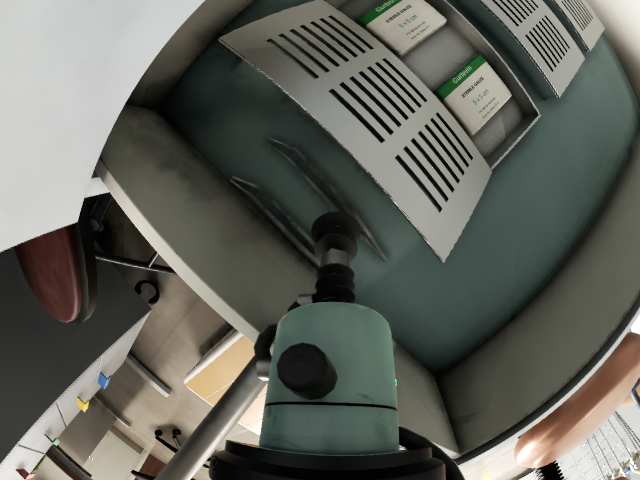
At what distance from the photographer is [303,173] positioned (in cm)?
20.3

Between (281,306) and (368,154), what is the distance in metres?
0.10

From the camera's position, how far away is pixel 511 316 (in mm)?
229

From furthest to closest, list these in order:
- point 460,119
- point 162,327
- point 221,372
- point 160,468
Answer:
point 160,468, point 162,327, point 221,372, point 460,119

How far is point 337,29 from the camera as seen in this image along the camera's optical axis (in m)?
0.13

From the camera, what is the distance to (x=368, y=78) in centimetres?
13.7

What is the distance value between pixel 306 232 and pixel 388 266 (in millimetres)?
81

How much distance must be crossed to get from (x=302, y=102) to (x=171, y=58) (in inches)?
6.20

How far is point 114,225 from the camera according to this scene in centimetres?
71.3

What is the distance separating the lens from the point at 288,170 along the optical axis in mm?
206

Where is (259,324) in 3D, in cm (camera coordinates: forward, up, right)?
(12.1, -4.3, -3.1)

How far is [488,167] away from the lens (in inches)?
6.39

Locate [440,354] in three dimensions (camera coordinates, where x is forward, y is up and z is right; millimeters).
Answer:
(250, -136, 143)

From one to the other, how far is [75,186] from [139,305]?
2.409ft

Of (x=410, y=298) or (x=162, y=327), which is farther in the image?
(x=162, y=327)

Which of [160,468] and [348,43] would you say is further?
[160,468]

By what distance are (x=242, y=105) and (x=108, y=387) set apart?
7.025 ft

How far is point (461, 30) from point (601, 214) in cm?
28.8

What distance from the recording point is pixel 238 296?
0.407 feet

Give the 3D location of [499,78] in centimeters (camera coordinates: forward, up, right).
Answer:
(14.9, 14.5, 16.1)

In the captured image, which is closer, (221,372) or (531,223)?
(531,223)

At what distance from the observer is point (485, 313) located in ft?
0.75

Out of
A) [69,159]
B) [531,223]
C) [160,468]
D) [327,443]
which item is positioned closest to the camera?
[327,443]
